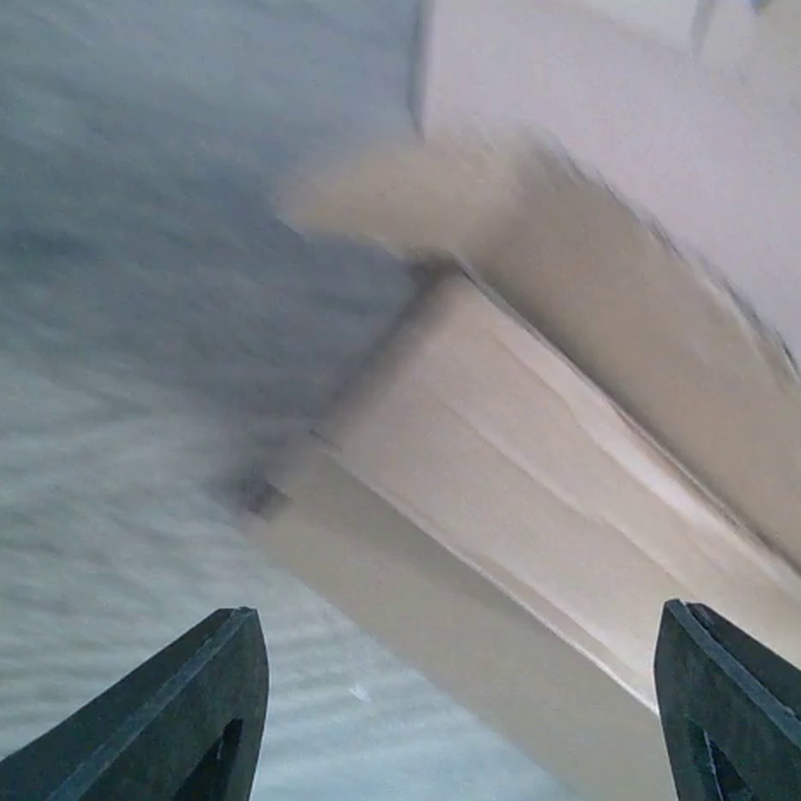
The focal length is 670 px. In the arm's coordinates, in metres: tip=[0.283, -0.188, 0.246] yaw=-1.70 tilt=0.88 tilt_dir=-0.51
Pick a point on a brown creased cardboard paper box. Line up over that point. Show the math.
Brown creased cardboard paper box: at (582, 442)
Where the gripper would land: (248, 653)
Offset right in the picture: about 0.056 m
Offset up in the picture: about 0.051 m
Picture right, in the arm's axes = (cos(yaw), sin(yaw)) = (cos(-1.70), sin(-1.70)) = (-0.129, -0.992)
Picture up, in the arm's axes = (-sin(yaw), cos(yaw)) = (0.992, -0.129)
Move = offset right * picture right + offset up * picture up = 0.056 * (-0.129, -0.992) + 0.051 * (0.992, -0.129) = (0.043, -0.062) m
Goal = tip + move = (0.283, -0.188) + (0.043, -0.062) = (0.326, -0.250) m
Length of the move = sqrt(0.043^2 + (-0.062)^2) = 0.075 m
Lined up before the move (within 0.02 m)? 0.075 >= 0.02, so no
